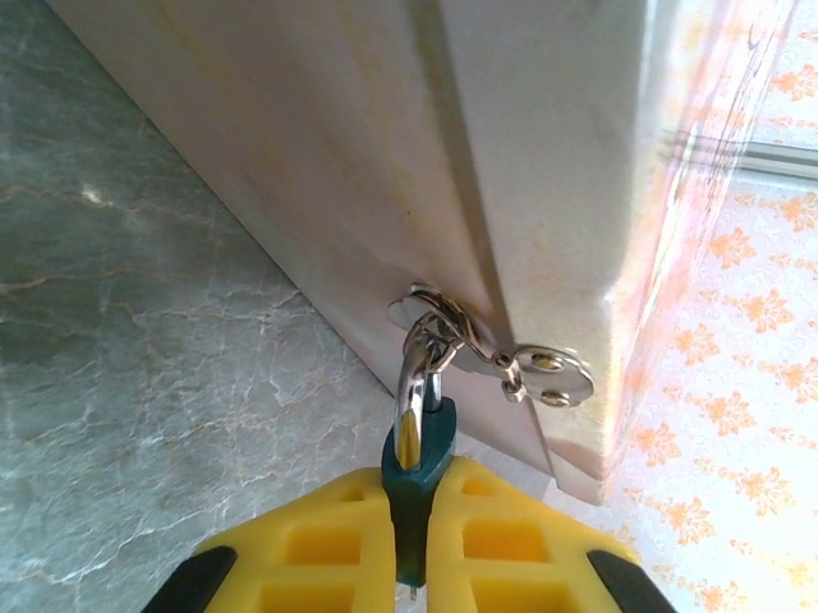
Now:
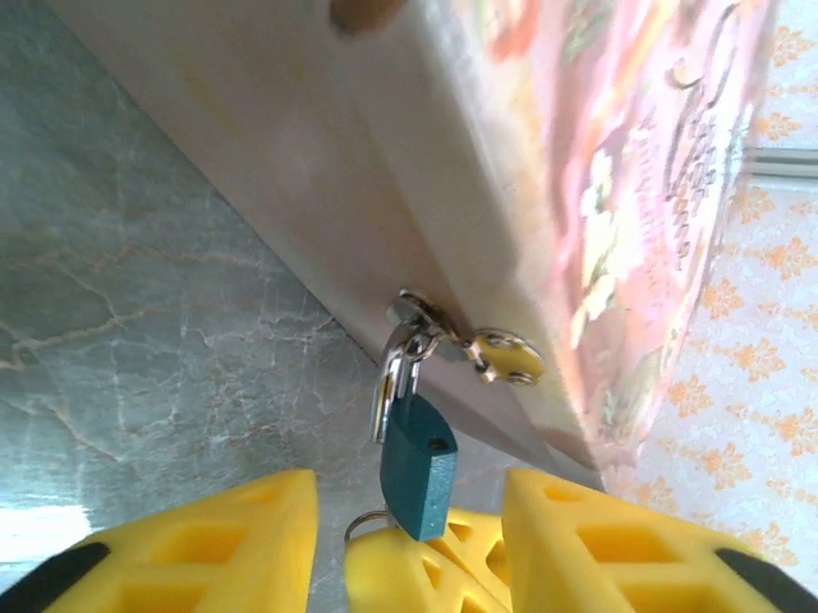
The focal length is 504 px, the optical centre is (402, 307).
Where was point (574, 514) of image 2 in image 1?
on the gripper
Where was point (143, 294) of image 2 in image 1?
[44, 255]
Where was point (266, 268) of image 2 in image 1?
[218, 228]
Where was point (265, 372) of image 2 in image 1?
[211, 358]
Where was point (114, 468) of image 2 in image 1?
[2, 487]
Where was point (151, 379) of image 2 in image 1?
[56, 370]
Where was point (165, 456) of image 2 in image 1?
[76, 467]
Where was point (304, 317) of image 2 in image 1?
[263, 291]
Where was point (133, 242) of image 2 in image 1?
[27, 179]
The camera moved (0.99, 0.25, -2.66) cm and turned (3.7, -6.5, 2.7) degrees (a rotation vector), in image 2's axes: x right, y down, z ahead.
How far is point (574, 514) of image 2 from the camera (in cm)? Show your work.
Same point in image 1: it moves with the camera, so can't triangulate
Depth by eye: about 7.3 cm
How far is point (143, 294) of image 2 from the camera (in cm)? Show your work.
Same point in image 1: (44, 255)
Lens distortion: small
Corrected for the turn = (44, 255) rotated by (-3.7, 6.5, -2.7) degrees = (124, 305)
Shift in x = 124 - 143 = -19 px
Pixels from centre = 124 - 402 = -278 px
Depth = (focal length * move right - pixels from centre * move ahead) / shift = (504 * 0.99 - (-278) * (-2.66)) / (-19) = (498.96 - 739.48) / (-19) = -240.52 / (-19) = 12.7 cm
